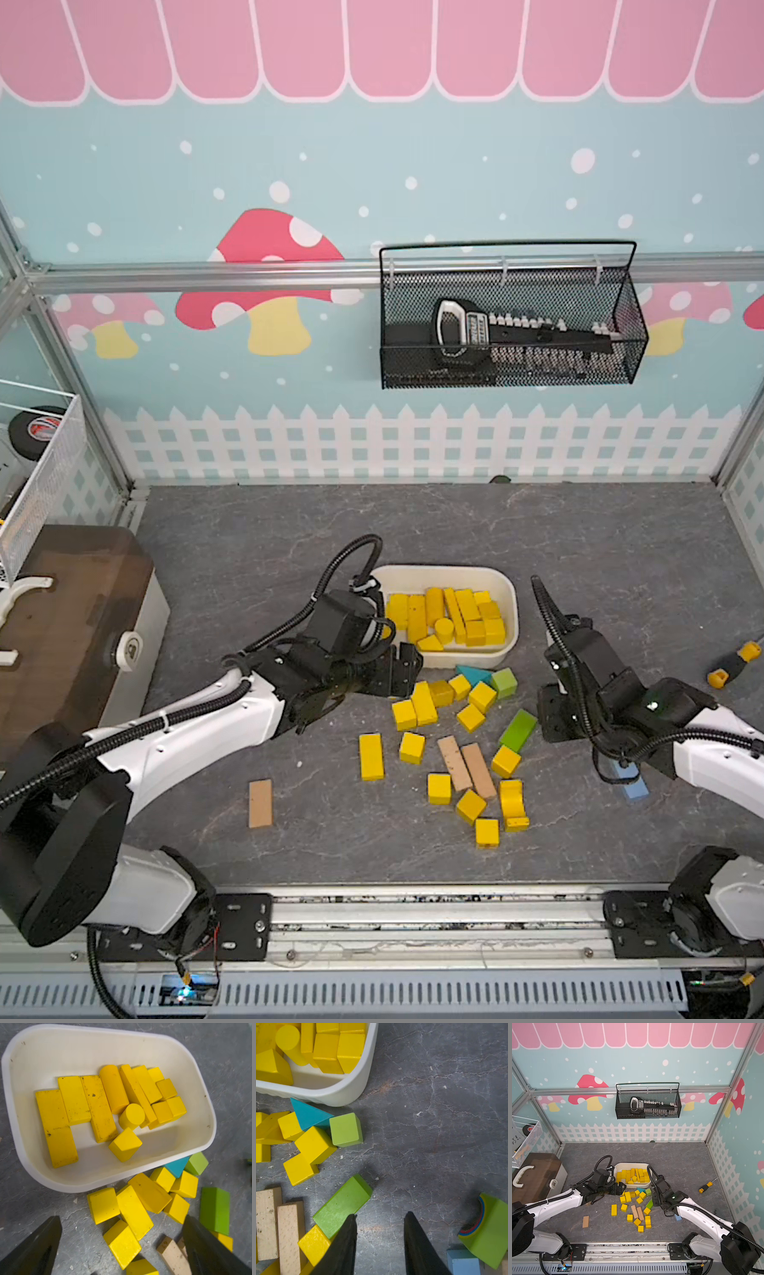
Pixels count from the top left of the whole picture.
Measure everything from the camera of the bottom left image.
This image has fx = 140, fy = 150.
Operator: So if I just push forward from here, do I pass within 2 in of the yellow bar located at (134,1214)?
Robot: No
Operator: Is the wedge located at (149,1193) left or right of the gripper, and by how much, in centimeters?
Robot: right by 3.9
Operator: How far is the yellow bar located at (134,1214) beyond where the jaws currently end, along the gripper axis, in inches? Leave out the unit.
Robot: 2.5
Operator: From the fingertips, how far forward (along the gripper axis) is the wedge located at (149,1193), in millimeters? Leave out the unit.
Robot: 78
